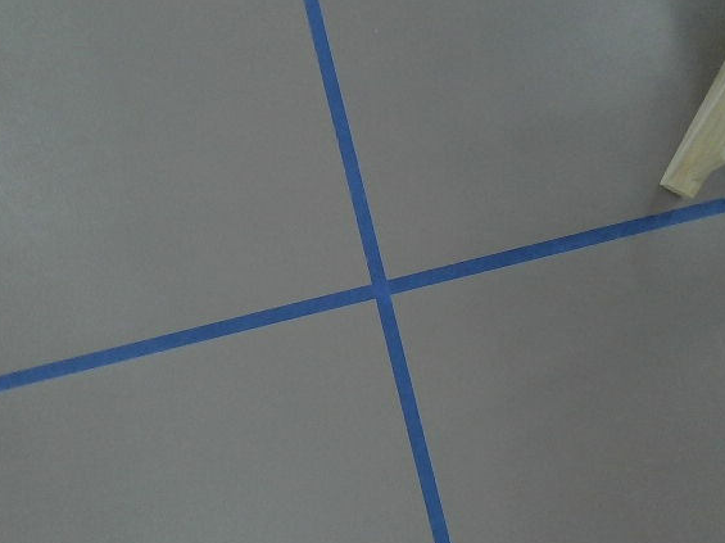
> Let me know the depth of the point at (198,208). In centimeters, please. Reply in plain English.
40.6 cm, roughly.
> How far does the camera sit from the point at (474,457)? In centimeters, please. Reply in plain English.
The camera is 38.6 cm from the point at (474,457).
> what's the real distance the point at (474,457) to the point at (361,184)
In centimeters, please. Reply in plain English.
About 19.6 cm.
